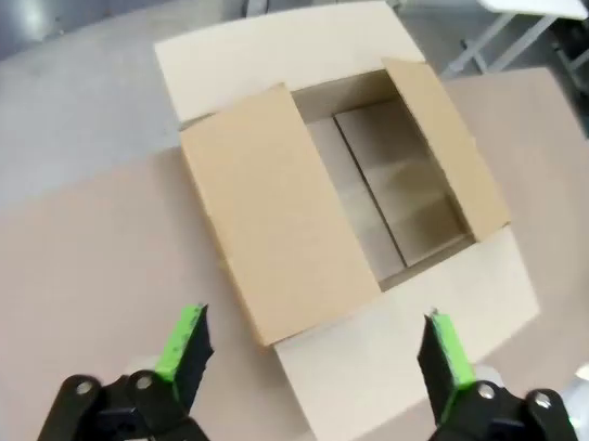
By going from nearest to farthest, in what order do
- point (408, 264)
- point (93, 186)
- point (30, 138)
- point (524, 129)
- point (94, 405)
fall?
point (94, 405)
point (93, 186)
point (408, 264)
point (524, 129)
point (30, 138)

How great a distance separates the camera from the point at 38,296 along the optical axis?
412mm

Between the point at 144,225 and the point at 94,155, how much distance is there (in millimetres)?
933

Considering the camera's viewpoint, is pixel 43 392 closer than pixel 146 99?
Yes

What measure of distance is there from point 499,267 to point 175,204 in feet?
1.473

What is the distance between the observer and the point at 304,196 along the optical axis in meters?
0.392

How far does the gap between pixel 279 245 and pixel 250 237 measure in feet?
0.099

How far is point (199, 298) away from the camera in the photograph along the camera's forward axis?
1.560 ft

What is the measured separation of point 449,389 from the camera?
9.9 cm

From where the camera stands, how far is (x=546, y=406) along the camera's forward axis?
7.8cm

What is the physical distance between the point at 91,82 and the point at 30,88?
0.260 meters

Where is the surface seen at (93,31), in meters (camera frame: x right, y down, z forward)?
(-0.839, -0.796, 1.373)

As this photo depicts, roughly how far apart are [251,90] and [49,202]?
0.299 metres

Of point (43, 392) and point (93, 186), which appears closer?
point (43, 392)

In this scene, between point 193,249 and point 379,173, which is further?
point 379,173

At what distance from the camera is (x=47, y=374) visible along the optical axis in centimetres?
39.0

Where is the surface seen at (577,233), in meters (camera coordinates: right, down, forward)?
(0.648, 0.029, 0.737)

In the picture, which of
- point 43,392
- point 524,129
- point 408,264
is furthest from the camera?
point 524,129

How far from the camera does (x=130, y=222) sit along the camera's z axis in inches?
18.72

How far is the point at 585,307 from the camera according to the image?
2.254 feet

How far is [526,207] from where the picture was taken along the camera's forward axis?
2.291 ft

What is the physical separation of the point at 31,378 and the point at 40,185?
38.96 inches

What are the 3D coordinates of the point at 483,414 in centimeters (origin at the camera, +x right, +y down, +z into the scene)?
(4.7, 4.8, 8.2)
